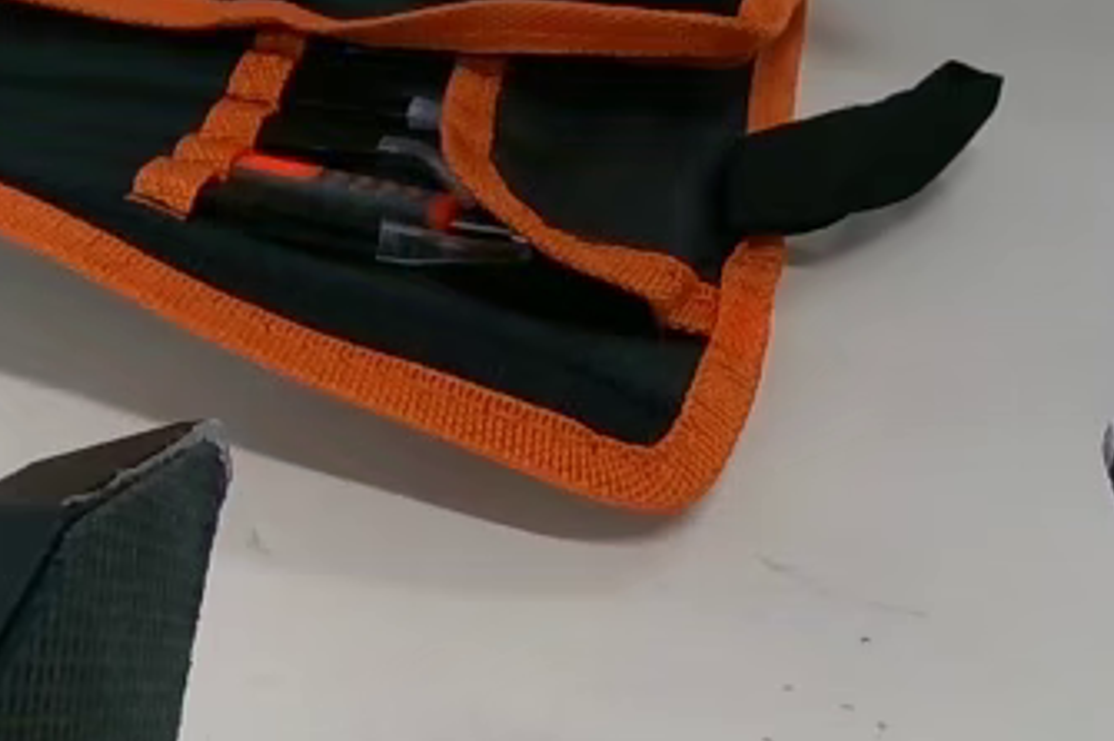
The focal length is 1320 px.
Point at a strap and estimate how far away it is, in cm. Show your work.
Position in the image: (816, 171)
Endpoints: (846, 107), (881, 204)
Span in the image = √((881 - 846)² + (204 - 107)²) = 103 px
True span ≈ 1.8 cm
Depth = focal length · true span / span in the image = 1320 · 1.8 / 103 = 23.1 cm
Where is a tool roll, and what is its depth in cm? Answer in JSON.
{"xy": [500, 220], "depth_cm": 21.0}
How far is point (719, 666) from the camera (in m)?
0.169
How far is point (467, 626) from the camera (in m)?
0.174
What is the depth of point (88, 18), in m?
0.247
